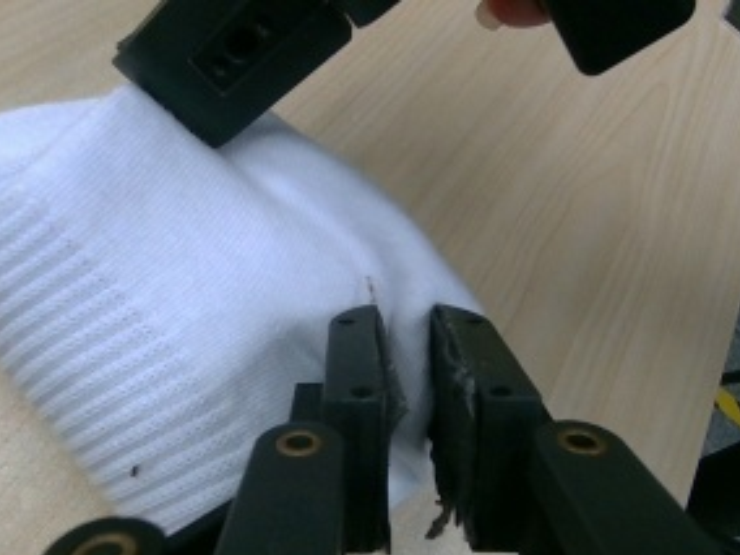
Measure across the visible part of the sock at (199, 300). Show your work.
True span ≈ 6.9 cm
Edge pixels: (51, 419), (358, 174)
Span in pixels = √((358 − 51)² + (419 − 174)²) = 393 px
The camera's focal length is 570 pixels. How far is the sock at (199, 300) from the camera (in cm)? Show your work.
Distance = focal length × true span ÷ span in pixels = 570 × 6.9 ÷ 393 = 10.0 cm
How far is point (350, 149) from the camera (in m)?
0.167
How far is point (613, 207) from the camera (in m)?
0.201
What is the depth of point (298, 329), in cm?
8.9
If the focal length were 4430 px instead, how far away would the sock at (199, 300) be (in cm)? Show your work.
Distance = focal length × true span ÷ span in pixels = 4430 × 6.9 ÷ 393 = 77.8 cm
